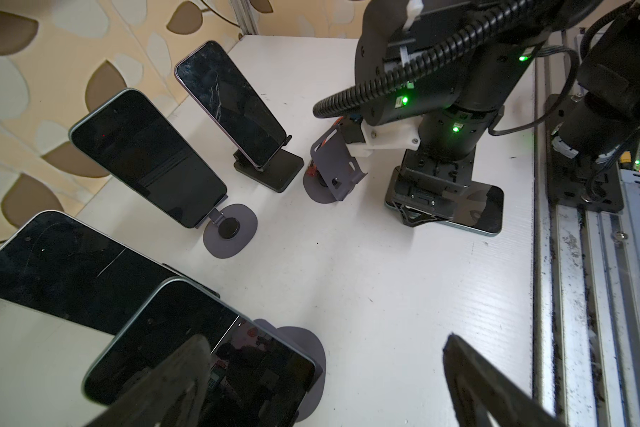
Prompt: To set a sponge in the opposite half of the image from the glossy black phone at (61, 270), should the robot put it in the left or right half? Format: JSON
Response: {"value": "right"}

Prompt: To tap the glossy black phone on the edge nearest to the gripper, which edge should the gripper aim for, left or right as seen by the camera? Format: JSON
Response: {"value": "right"}

